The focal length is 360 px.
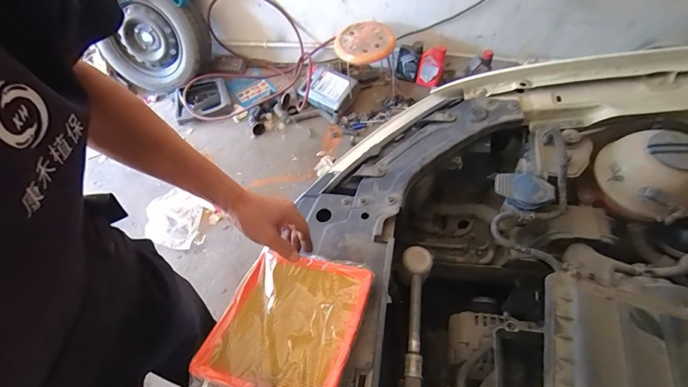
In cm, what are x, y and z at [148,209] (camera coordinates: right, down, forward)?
(-85.2, 7.2, 154.7)

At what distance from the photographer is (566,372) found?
37.3cm

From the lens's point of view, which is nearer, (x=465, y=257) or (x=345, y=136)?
(x=465, y=257)

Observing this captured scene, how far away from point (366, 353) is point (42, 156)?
1.432ft

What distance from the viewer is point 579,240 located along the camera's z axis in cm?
64.9

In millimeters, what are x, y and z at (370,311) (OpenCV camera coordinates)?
(40, 178, 537)

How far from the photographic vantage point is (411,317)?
1.896ft

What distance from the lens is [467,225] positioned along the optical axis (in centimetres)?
89.2

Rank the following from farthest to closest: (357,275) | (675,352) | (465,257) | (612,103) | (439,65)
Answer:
(439,65)
(465,257)
(612,103)
(357,275)
(675,352)

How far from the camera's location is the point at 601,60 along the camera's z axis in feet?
2.19

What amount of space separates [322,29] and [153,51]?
845 millimetres

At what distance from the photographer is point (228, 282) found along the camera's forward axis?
1384mm

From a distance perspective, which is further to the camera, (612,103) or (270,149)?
(270,149)

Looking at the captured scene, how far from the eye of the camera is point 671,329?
0.38 metres

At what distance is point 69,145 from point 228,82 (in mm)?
1871

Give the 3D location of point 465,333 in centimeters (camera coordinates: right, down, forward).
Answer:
(23.8, 27.3, 69.4)

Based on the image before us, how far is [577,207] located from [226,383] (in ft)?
2.16

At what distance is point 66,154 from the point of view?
9.20 inches

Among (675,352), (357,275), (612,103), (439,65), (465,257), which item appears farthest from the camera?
(439,65)

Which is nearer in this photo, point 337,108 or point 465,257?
point 465,257

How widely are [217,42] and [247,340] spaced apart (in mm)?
1789

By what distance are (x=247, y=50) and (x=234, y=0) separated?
0.25 meters

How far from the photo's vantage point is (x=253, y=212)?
490 mm
